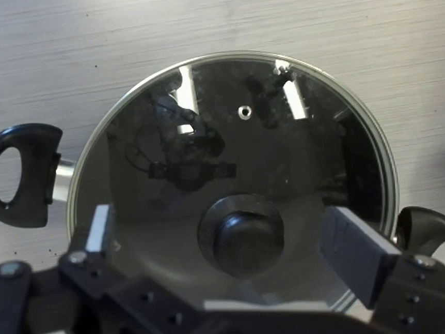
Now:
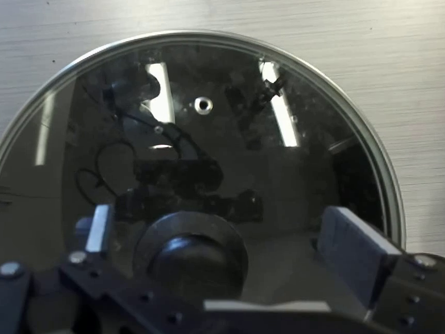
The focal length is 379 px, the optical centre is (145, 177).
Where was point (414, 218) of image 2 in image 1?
[404, 174]
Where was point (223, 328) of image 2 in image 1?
on the gripper
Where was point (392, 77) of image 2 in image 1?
[385, 57]
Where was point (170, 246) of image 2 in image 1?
[231, 223]
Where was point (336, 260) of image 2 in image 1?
on the gripper
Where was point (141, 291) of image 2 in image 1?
on the gripper
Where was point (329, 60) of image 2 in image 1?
[332, 47]
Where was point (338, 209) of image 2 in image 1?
on the gripper
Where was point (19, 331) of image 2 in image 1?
on the gripper
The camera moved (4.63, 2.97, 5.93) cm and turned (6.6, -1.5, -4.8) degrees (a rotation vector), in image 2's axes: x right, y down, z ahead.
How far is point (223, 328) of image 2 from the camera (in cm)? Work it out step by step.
In image 1: it moves with the camera, so can't triangulate
Depth ~ 8.0 cm
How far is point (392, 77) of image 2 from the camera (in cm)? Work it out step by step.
In image 1: (385, 57)
Lens distortion: small
Without the rotation = (385, 57) rotated by (-6.6, 1.5, 4.8) degrees = (400, 122)
Disparity in y = 122 - 77 = 45 px
Pixels from centre = 122 - 177 = -55 px
Depth = (focal length * move down - pixels from centre * move ahead) / disparity = (379 * 2.97 - (-55) * 5.93) / 45 = (1125.63 - (-326.15)) / 45 = 1451.78 / 45 = 32.3 cm
